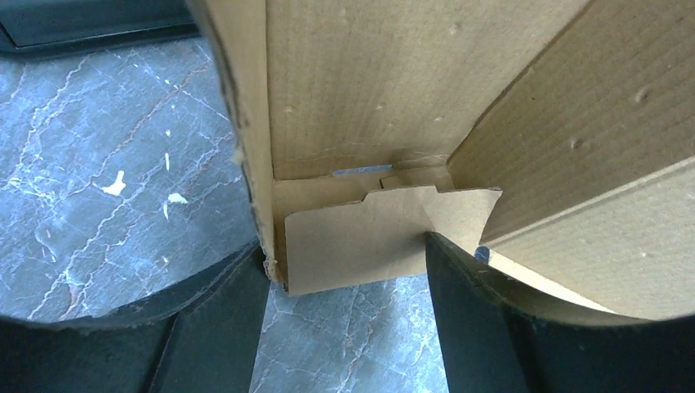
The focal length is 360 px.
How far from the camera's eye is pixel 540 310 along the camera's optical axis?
0.071 meters

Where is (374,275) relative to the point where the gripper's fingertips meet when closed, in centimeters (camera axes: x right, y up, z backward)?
(1.2, -1.6, -0.8)

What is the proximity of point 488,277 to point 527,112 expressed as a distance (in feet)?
0.207

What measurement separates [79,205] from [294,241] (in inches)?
3.71

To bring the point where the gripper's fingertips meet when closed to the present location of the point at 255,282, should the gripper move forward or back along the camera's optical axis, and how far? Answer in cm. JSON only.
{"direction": "back", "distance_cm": 3.0}

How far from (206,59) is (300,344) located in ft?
0.456

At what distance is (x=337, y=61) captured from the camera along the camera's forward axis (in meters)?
0.103

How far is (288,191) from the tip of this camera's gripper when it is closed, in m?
0.035

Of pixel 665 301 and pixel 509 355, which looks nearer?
pixel 509 355

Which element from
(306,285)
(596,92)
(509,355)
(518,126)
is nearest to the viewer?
(509,355)

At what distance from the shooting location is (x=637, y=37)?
9.0cm

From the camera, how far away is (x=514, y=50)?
4.36 inches

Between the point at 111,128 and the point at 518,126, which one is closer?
the point at 518,126

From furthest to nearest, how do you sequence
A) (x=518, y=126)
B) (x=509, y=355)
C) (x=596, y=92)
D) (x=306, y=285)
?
(x=306, y=285)
(x=518, y=126)
(x=596, y=92)
(x=509, y=355)

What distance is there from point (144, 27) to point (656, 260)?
0.722ft

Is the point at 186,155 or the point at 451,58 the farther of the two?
the point at 186,155

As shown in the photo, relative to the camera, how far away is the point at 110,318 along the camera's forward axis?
0.229 ft

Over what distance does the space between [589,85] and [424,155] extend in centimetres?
7.5

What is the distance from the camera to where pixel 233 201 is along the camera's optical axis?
16.0 centimetres

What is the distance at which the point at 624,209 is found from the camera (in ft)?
0.355

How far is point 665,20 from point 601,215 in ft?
0.190

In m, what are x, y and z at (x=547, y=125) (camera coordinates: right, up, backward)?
(0.065, 0.024, -0.117)

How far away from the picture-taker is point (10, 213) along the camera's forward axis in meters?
0.140

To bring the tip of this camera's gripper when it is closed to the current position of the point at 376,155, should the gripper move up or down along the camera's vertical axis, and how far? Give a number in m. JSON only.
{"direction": "up", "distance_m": 0.037}

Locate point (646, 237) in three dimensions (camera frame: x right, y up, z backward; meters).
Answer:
(0.096, -0.013, -0.115)

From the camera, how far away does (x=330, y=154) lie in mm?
148

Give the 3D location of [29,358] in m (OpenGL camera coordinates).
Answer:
(-0.038, -0.019, -0.041)
